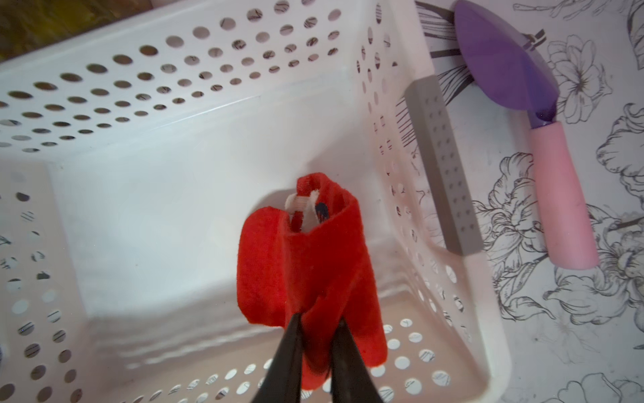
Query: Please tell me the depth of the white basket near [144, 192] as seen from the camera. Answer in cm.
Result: ~18.9 cm.
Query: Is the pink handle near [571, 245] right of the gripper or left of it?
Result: Right.
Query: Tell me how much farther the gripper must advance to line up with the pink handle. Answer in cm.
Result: ~6.9 cm.
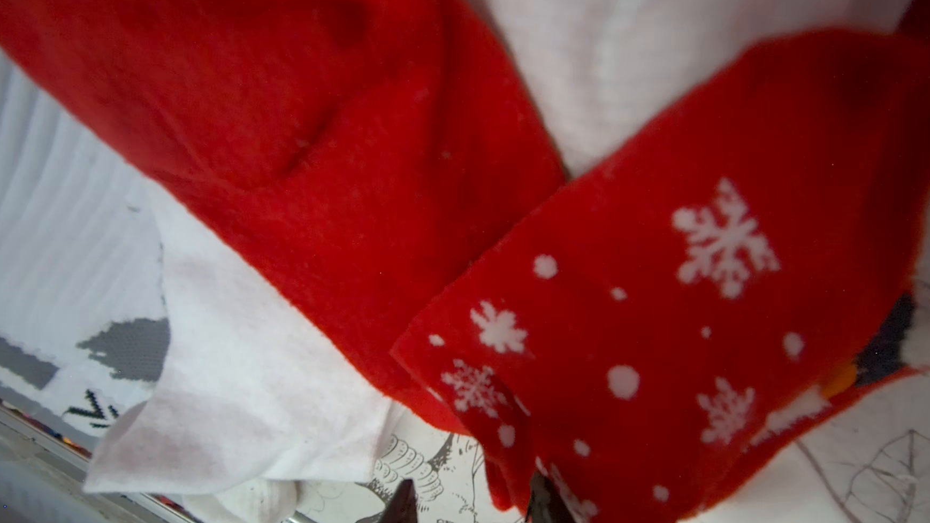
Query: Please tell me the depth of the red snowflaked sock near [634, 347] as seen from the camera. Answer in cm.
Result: ~7.6 cm.
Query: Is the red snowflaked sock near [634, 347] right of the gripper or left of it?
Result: Right.
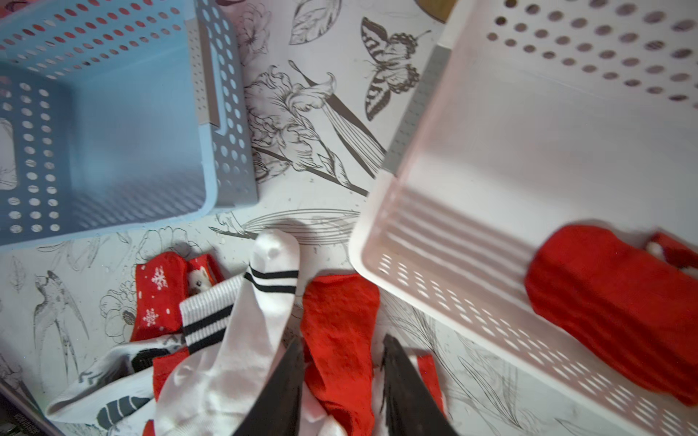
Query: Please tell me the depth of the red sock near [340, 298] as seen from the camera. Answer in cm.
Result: ~23.2 cm.
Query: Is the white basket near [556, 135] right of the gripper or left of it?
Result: Right.
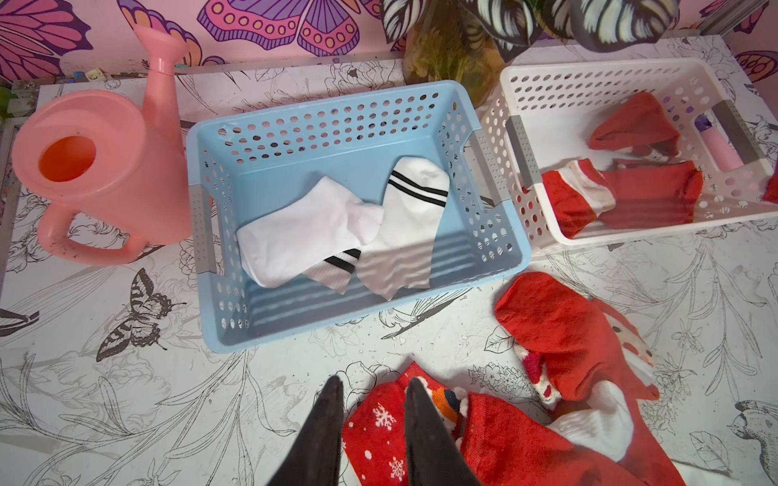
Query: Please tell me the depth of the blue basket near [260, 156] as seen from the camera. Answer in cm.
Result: ~33.0 cm.
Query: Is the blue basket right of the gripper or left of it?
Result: Left.
